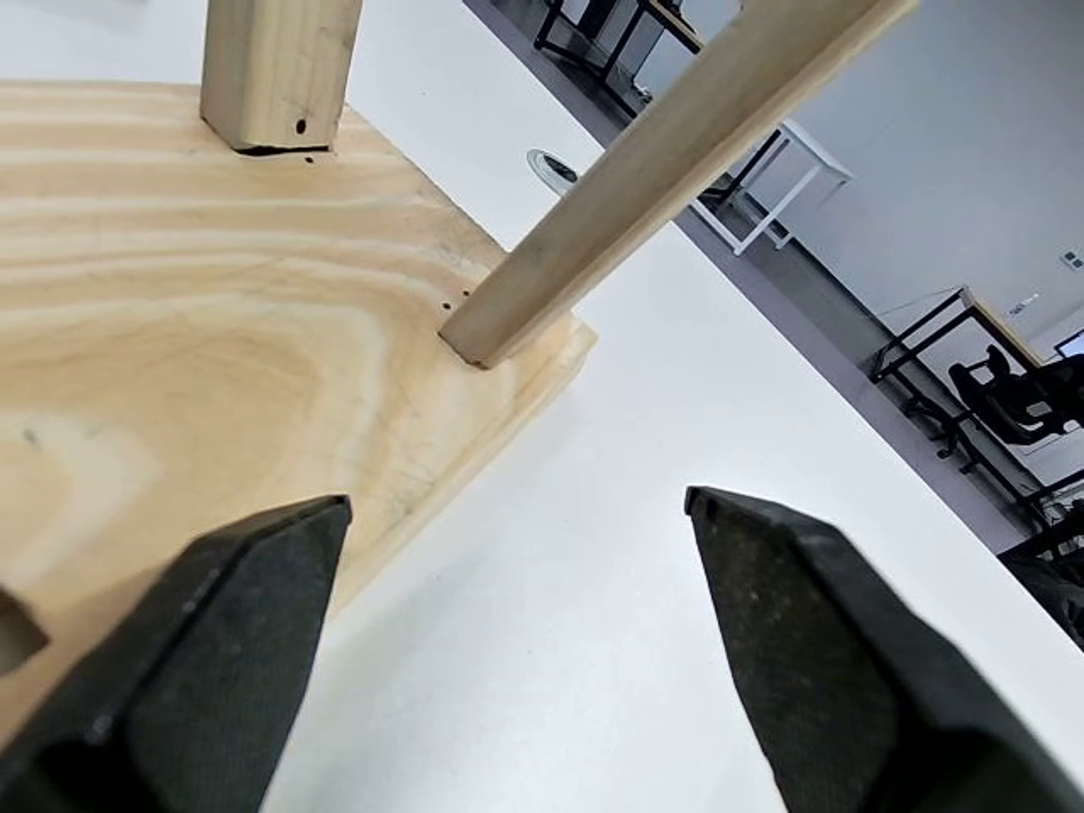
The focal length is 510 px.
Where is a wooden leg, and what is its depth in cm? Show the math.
Pixel: (781, 49)
Edge pixels: (636, 120), (698, 190)
Apparent size = √((698 − 636)² + (190 − 120)²) = 94 px
Physical size ≈ 1.8 cm
Distance from the camera = focal length × physical size ÷ apparent size = 510 × 1.8 ÷ 94 = 9.8 cm
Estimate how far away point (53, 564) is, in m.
0.070
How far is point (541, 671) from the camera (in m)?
0.132
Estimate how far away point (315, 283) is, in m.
0.132
